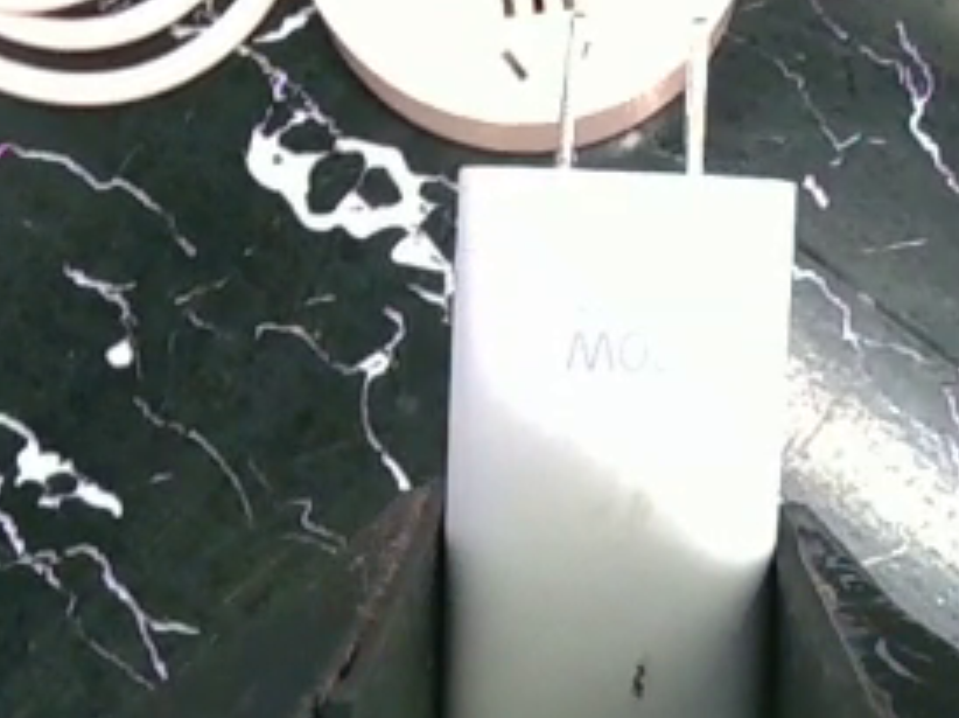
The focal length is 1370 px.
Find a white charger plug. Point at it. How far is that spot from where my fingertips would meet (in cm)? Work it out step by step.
Where the fingertips would meet: at (617, 516), depth ≈ 14.9 cm
White charger plug: at (617, 299), depth ≈ 12.8 cm
Ahead = object depth − fingertip depth = 12.8 − 14.9 = -2.1 cm
Right of the fingertips ≈ 0.0 cm
Down from the fingertips ≈ -2.3 cm
Total distance = √(ahead² + right² + down²) = √((-2.1)² + 0.0² + (-2.3)²) = 3.1 cm
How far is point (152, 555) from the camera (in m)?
0.31
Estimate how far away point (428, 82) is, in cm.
28.7
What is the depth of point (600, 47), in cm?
29.0
